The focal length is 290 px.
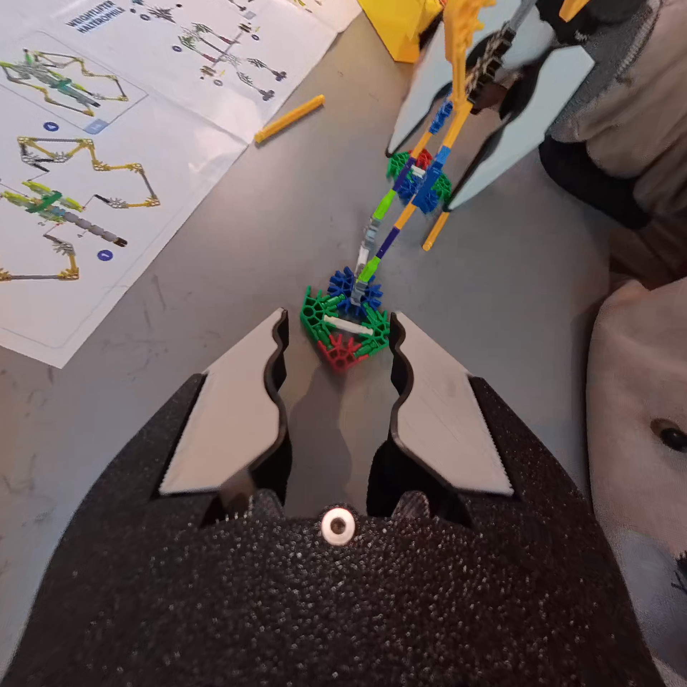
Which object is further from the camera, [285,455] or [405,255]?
[405,255]

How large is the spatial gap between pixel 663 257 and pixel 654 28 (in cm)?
25.7

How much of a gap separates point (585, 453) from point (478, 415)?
219 millimetres

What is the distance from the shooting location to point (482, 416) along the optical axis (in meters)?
0.079

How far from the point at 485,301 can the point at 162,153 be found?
259 mm

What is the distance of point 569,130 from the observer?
0.289 m

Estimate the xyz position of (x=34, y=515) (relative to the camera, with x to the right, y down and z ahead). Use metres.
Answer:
(-0.125, 0.070, 0.117)

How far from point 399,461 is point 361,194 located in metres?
0.223

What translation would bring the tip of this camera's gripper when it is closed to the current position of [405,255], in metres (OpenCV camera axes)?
(0.050, -0.056, 0.077)

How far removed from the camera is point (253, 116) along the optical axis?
8.81 inches

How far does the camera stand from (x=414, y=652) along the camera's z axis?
39 mm

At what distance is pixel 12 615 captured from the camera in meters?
0.107

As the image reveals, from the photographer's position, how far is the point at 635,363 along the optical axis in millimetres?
221

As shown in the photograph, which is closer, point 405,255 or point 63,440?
point 63,440

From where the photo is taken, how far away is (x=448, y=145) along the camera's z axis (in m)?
0.143

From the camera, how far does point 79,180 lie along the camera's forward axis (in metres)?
0.164

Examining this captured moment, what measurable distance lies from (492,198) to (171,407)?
1.103 ft

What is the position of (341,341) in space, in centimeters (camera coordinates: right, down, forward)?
(-0.1, -0.1, 18.2)

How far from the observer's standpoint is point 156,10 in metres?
0.225

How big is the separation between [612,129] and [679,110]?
0.144ft

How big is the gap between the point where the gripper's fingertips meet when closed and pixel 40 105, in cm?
21.9

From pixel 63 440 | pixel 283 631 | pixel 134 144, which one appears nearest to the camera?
pixel 283 631

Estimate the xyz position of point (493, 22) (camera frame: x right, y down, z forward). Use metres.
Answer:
(0.081, -0.173, 0.156)

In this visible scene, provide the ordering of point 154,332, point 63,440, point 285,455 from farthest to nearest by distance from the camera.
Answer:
point 154,332 > point 63,440 > point 285,455

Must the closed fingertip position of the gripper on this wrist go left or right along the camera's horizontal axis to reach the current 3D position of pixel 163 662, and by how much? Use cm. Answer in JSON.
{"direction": "left", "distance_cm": 2.4}

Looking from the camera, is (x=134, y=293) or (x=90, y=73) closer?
(x=134, y=293)

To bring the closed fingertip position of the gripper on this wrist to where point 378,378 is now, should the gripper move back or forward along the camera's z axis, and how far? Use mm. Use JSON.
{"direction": "forward", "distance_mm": 35}
